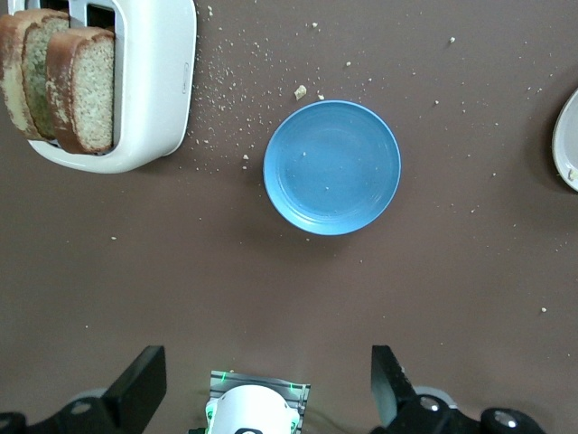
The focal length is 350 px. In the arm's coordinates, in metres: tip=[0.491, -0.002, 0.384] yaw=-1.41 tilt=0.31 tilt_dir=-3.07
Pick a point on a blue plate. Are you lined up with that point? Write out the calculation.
Blue plate: pixel (331, 169)
Spot straight below the gripper: (291, 163)
Offset right in the picture ~ 0.060 m
Offset up in the picture ~ -0.011 m
Picture right, in the arm's axes = (cos(yaw), sin(yaw)) = (cos(-1.41), sin(-1.41)) = (0.160, -0.987)
Picture up, in the arm's axes = (-sin(yaw), cos(yaw)) = (0.987, 0.160)
Move = offset right * picture right + offset up * picture up = 0.060 * (0.160, -0.987) + (-0.011) * (0.987, 0.160) = (-0.001, -0.061) m
Target = tip + move = (0.491, -0.002) + (-0.001, -0.061) = (0.490, -0.063) m
Distance to move = sqrt((-0.001)**2 + (-0.061)**2) = 0.061 m
Lined up (within 0.02 m)? 0.061 >= 0.02, so no
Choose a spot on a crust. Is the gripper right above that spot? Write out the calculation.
Crust: pixel (65, 44)
Spot straight below the gripper: (291, 163)
Offset right in the picture ~ -0.165 m
Offset up in the picture ~ 0.146 m
Picture right, in the arm's axes = (cos(yaw), sin(yaw)) = (cos(-1.41), sin(-1.41)) = (0.160, -0.987)
Picture up, in the arm's axes = (-sin(yaw), cos(yaw)) = (0.987, 0.160)
Move = offset right * picture right + offset up * picture up = -0.165 * (0.160, -0.987) + 0.146 * (0.987, 0.160) = (0.118, 0.186) m
Target = tip + move = (0.491, -0.002) + (0.118, 0.186) = (0.609, 0.184) m
Distance to move = sqrt(0.118**2 + 0.186**2) = 0.220 m
Lined up (within 0.02 m)? 0.220 >= 0.02, so no
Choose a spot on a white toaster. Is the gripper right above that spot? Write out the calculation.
White toaster: pixel (155, 31)
Spot straight below the gripper: (291, 163)
Offset right in the picture ~ -0.124 m
Offset up in the picture ~ 0.164 m
Picture right, in the arm's axes = (cos(yaw), sin(yaw)) = (cos(-1.41), sin(-1.41)) = (0.160, -0.987)
Picture up, in the arm's axes = (-sin(yaw), cos(yaw)) = (0.987, 0.160)
Move = offset right * picture right + offset up * picture up = -0.124 * (0.160, -0.987) + 0.164 * (0.987, 0.160) = (0.142, 0.149) m
Target = tip + move = (0.491, -0.002) + (0.142, 0.149) = (0.633, 0.147) m
Distance to move = sqrt(0.142**2 + 0.149**2) = 0.206 m
Lined up (within 0.02 m)? 0.206 >= 0.02, so no
